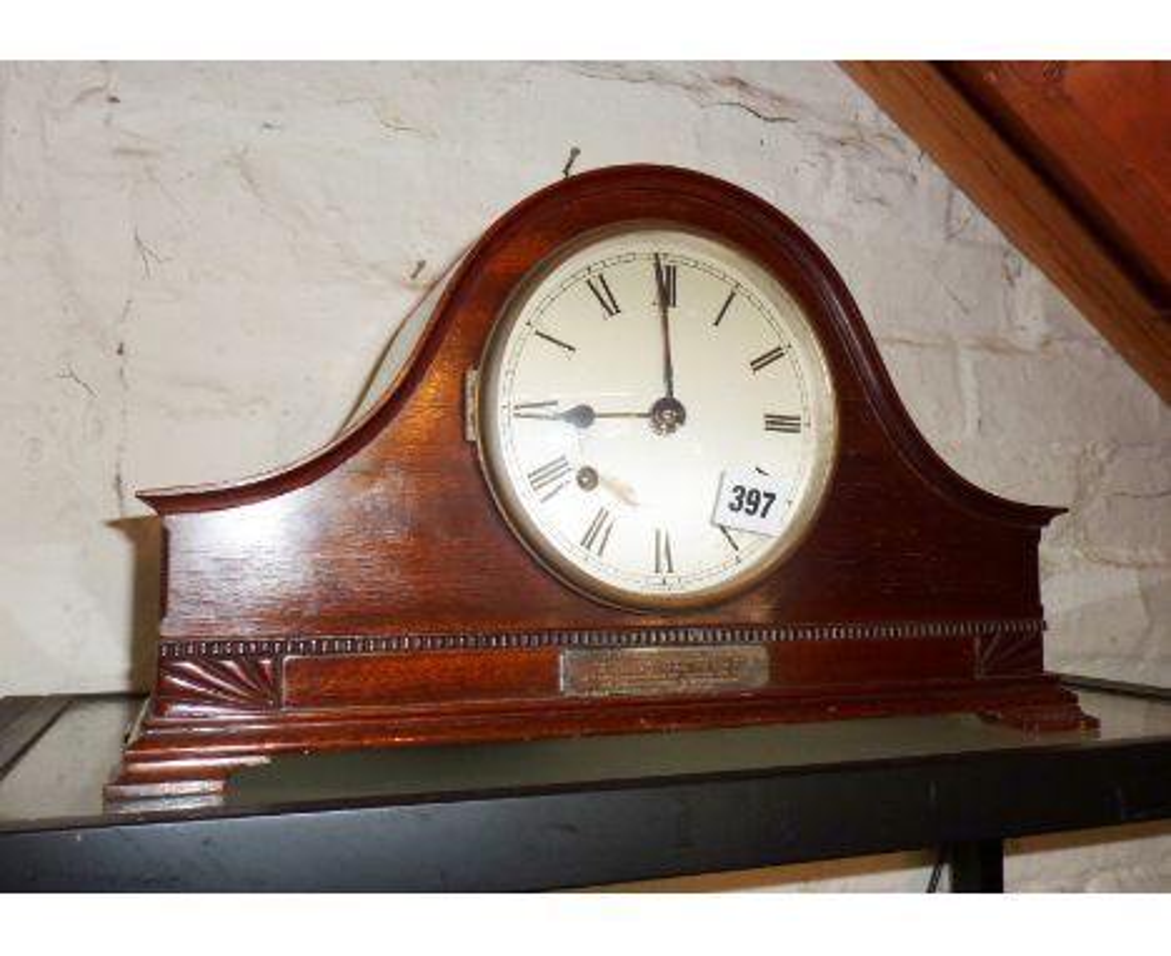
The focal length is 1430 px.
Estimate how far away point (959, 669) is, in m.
0.64
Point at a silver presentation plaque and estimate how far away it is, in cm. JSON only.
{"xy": [664, 671], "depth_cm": 60.3}
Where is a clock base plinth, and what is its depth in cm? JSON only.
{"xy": [354, 729], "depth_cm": 56.4}
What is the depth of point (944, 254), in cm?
92.8
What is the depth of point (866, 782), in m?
0.55
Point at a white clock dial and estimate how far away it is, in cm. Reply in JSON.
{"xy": [654, 419], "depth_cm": 61.1}
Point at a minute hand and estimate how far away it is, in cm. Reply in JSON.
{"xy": [666, 326], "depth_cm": 62.2}
